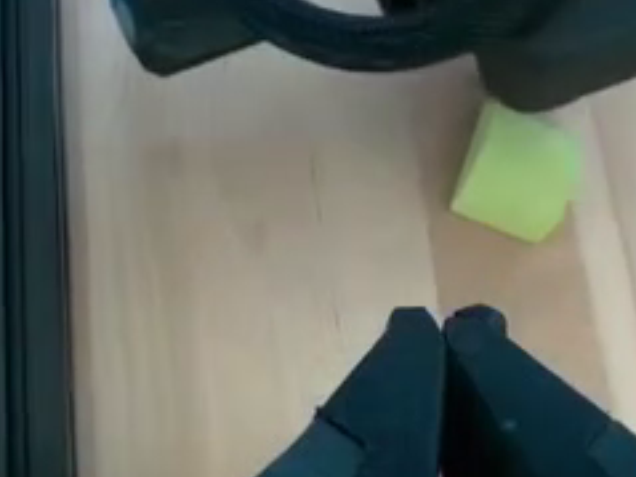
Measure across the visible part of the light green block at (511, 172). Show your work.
True size ~ 3.4 cm
Opposite edges: (468, 156), (572, 195)
Size in pixels = sqrt((572 - 468)**2 + (195 - 156)**2) = 111 px
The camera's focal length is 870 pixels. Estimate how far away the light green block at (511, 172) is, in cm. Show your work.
Distance = focal length * true size / size in pixels = 870 * 3.4 / 111 = 26.6 cm
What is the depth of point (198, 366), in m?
0.228
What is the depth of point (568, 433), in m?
0.071
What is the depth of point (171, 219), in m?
0.240
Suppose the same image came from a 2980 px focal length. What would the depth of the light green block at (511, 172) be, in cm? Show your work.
Distance = focal length * true size / size in pixels = 2980 * 3.4 / 111 = 91.3 cm
